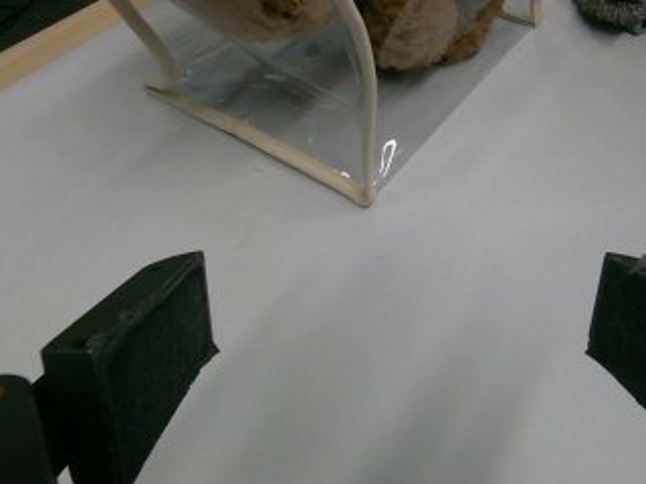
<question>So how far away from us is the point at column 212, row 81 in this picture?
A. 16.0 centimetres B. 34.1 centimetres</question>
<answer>B</answer>
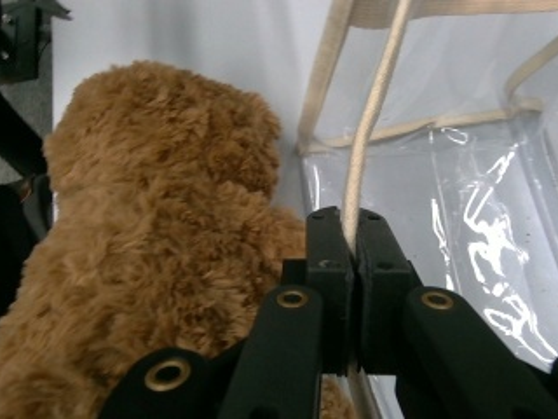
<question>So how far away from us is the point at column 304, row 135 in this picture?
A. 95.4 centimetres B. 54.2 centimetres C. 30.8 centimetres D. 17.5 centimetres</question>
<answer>C</answer>
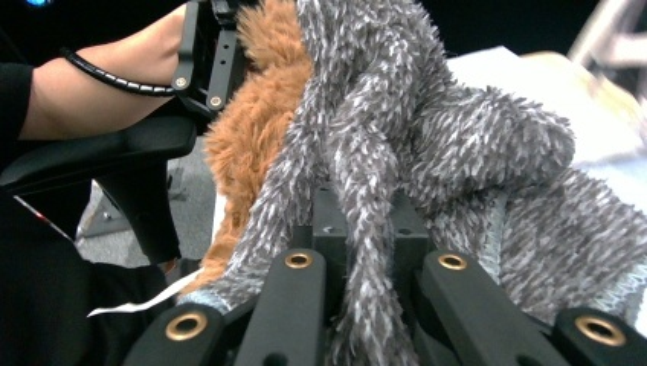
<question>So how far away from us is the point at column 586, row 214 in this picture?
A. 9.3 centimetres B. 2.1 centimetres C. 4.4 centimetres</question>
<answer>A</answer>
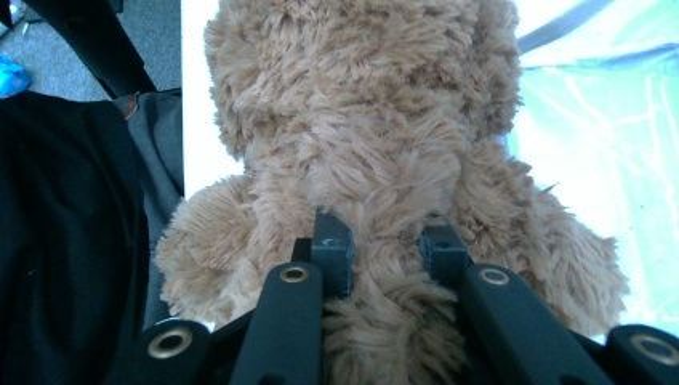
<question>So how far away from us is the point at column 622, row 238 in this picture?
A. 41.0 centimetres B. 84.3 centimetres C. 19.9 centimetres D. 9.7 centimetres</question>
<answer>C</answer>
